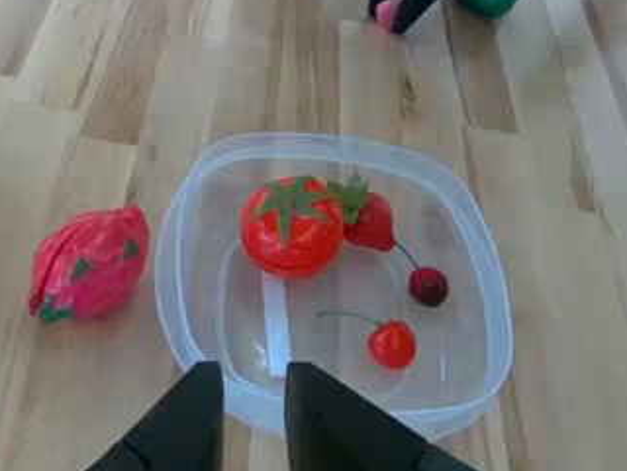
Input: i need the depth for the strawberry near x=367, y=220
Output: 37 cm
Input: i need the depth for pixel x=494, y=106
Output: 50 cm
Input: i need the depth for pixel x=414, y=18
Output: 52 cm
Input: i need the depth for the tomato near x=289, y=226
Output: 34 cm
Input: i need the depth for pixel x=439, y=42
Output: 53 cm
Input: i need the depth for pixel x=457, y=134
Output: 47 cm
